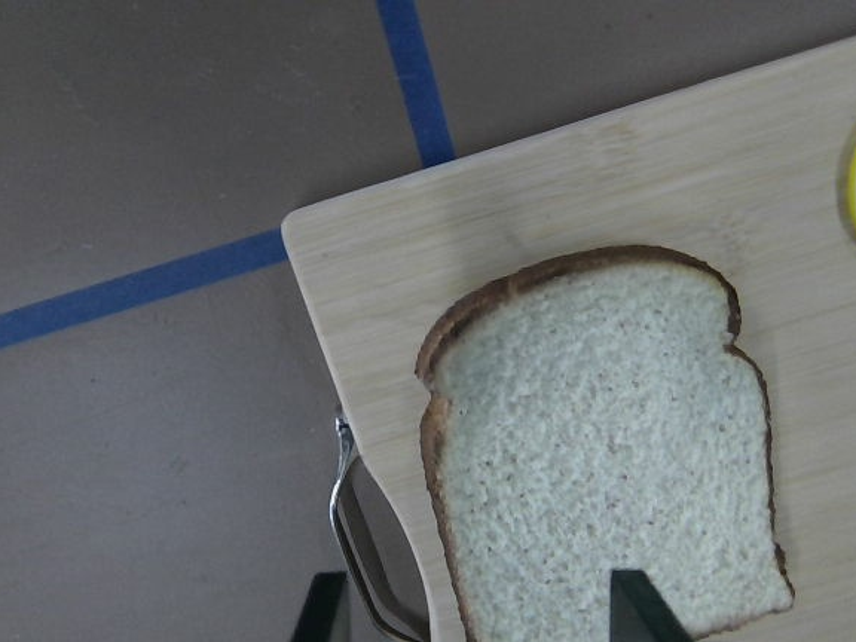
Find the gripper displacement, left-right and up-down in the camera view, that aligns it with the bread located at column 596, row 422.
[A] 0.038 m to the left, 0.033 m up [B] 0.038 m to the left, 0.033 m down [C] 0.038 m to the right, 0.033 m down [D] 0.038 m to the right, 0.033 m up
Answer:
D
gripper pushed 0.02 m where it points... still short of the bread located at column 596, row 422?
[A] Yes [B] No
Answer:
A
